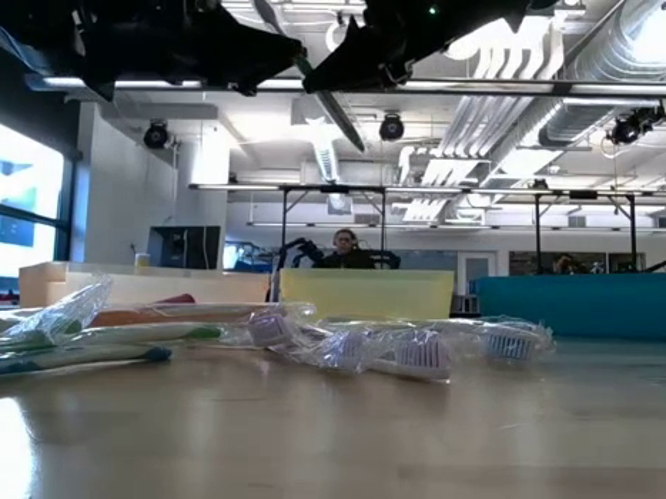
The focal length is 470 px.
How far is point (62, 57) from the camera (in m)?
0.445
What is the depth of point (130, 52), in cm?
44.3
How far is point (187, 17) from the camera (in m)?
0.372
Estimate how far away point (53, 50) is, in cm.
42.9
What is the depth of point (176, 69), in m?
0.451
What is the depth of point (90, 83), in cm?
45.1
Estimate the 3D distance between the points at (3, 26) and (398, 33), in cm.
34.8
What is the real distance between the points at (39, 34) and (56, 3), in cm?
3.2
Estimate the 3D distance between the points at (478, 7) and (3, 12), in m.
0.422
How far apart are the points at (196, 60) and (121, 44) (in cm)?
11.0
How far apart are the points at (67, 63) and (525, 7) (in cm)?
43.9
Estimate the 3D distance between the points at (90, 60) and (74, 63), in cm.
2.9
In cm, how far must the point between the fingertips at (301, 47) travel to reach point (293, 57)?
1.7
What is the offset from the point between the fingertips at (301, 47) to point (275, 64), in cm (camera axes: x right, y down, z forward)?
-2.8, 0.9, 1.8
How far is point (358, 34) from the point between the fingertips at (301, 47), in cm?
6.5
